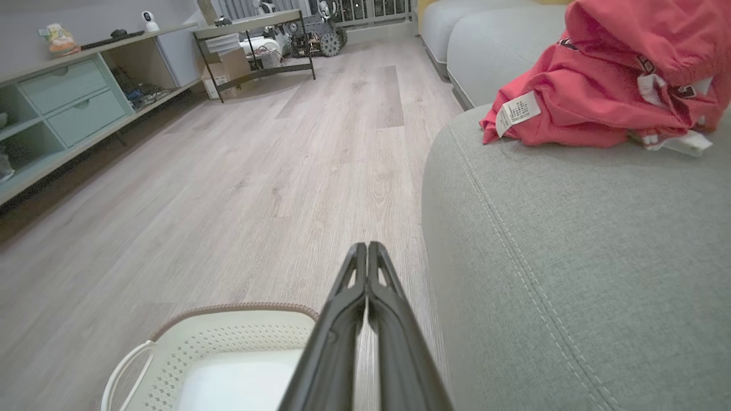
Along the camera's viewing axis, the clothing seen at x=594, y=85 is 27.8 cm out.
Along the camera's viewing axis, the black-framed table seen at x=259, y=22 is 188.7 cm out.
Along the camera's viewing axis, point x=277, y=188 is 106.1 cm out.
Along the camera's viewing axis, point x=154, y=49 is 180.5 cm out.
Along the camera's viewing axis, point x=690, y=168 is 25.9 cm out.
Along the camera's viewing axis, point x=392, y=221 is 83.0 cm out.
